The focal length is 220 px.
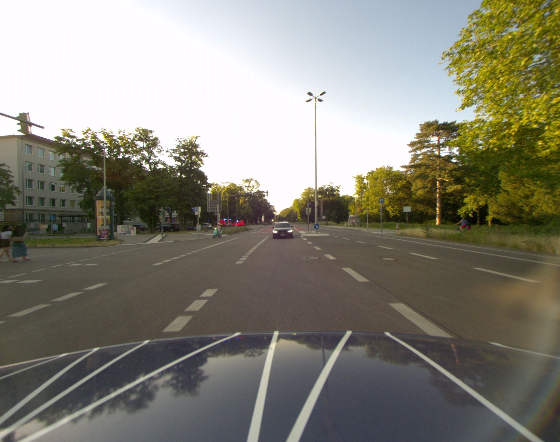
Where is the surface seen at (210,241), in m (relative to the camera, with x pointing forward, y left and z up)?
(19.84, 6.51, -1.93)

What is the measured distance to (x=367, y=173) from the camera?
7946 centimetres

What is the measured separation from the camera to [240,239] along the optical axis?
820 inches

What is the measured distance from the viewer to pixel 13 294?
17.5 ft

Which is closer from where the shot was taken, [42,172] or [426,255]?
[426,255]

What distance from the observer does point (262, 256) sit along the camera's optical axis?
400 inches

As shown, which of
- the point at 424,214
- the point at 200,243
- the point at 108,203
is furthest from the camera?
the point at 424,214

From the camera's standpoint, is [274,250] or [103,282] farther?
[274,250]

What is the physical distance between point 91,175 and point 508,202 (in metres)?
65.8

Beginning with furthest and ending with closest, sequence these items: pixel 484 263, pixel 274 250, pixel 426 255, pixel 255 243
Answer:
pixel 255 243 → pixel 274 250 → pixel 426 255 → pixel 484 263

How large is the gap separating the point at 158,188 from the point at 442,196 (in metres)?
62.9

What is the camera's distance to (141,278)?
667cm

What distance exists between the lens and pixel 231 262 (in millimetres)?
8831

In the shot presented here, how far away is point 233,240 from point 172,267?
38.5ft

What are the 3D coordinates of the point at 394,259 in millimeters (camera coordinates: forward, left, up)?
(9012, -4736, -1612)

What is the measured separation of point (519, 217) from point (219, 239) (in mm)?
44646

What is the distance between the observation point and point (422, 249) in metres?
12.0

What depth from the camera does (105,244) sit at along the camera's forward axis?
18.3 metres

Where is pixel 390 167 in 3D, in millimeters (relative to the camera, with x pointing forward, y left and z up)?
(74920, -37842, 18195)

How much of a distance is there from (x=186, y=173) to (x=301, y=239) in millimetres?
25919

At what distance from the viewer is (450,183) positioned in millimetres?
47996

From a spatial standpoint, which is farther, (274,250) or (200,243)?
(200,243)

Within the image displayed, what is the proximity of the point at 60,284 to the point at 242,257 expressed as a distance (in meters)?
5.99
